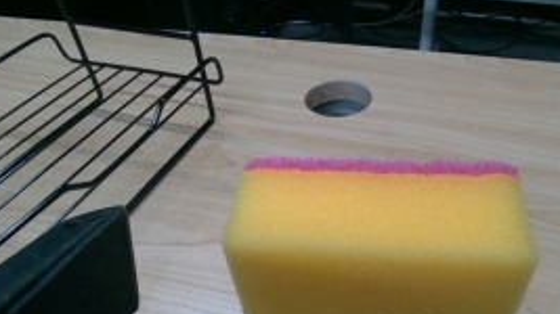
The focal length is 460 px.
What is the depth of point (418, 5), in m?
1.716
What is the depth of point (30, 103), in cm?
36.8
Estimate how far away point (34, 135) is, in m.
0.334
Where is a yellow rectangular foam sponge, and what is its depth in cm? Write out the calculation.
Pixel: (382, 256)
Edge pixels: (240, 295), (519, 301)
Apparent size = sqrt((519 - 240)^2 + (301 - 295)^2) = 279 px
Real size ≈ 6.6 cm
Depth = focal length * real size / apparent size = 460 * 6.6 / 279 = 10.9 cm
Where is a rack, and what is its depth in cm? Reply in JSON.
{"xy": [45, 164], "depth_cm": 30.8}
